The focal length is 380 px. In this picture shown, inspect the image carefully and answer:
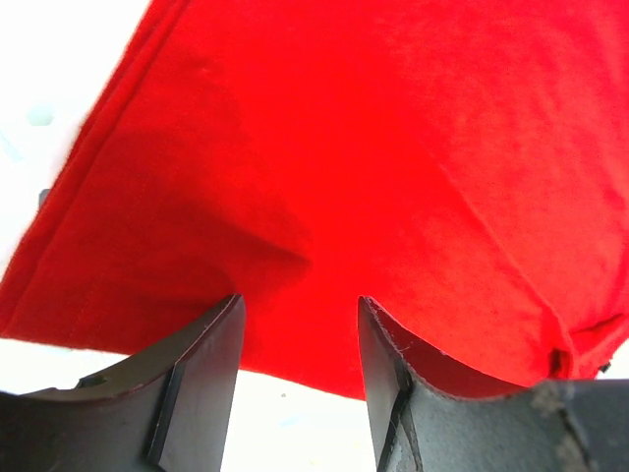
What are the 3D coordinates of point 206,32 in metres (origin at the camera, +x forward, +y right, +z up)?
(0.113, -0.034, 0.062)

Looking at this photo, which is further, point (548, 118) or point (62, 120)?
point (548, 118)

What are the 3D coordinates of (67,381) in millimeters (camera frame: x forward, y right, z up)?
(133, -89, -50)

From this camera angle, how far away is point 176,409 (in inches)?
2.98

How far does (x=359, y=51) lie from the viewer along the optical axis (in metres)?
0.14

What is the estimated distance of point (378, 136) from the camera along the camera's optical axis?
0.16 meters

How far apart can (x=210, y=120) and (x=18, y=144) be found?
52 millimetres

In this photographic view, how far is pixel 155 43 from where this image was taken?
108 mm

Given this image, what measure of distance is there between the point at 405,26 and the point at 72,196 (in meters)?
0.13

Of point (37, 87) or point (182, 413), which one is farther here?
point (37, 87)

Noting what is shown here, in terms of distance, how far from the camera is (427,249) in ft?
0.67

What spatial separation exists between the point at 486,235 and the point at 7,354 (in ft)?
0.76

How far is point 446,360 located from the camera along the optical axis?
8.6cm

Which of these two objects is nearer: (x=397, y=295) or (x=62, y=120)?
(x=62, y=120)

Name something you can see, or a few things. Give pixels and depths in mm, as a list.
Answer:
- red hem [90,136]: 108 mm

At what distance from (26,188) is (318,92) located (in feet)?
0.32

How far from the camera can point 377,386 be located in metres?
0.10

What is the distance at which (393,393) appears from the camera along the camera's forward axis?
3.15 inches
